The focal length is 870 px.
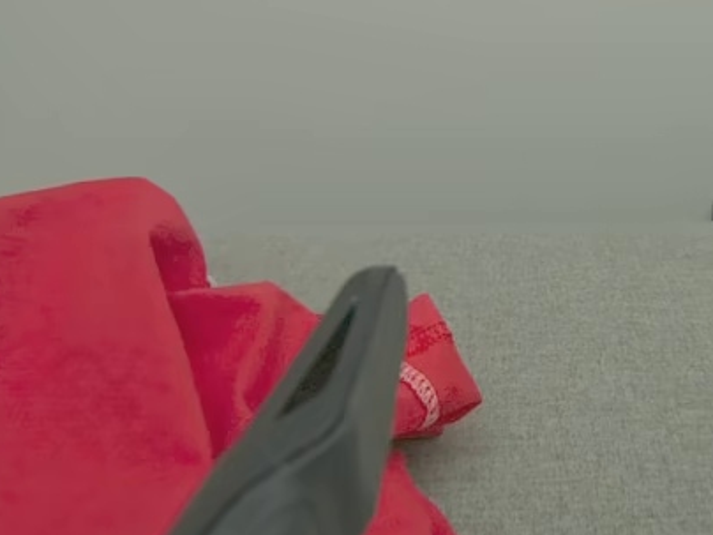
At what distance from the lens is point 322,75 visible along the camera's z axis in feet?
2.398

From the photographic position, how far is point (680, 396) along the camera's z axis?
0.290 metres

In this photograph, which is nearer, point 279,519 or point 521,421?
point 279,519

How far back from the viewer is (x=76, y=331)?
25.9 centimetres

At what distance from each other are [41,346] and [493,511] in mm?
131

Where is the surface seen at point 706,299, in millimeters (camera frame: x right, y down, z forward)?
(148, 14, 347)

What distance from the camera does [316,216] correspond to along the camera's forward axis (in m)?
0.796

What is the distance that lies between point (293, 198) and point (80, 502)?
57.3 cm

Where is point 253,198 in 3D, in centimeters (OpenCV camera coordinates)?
(-8.4, -6.1, 79.7)

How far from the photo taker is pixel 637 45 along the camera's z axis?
2.198 ft

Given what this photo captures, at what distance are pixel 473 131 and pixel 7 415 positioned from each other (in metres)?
0.541

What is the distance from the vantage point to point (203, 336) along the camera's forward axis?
0.880 ft

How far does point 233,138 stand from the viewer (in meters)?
0.772

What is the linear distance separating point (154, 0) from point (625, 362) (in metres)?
0.541

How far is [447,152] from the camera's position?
0.746 m

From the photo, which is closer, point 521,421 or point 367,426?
point 367,426

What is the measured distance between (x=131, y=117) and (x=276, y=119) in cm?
11.7

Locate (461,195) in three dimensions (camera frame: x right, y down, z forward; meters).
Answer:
(0.092, -0.064, 0.762)

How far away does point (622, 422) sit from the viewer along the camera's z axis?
28.1cm

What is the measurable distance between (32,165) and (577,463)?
2.143ft
